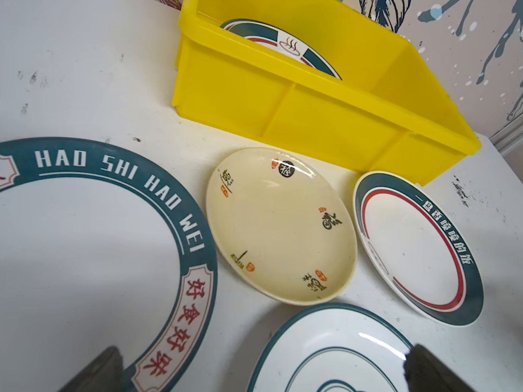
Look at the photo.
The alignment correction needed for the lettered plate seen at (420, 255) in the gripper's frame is 0.186 m to the right and 0.122 m down.
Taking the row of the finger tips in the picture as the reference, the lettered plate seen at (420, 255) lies above it.
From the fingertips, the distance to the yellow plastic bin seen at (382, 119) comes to 0.279 m.
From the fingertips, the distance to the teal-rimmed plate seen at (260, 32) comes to 0.422 m.
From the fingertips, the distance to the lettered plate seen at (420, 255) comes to 0.304 m.
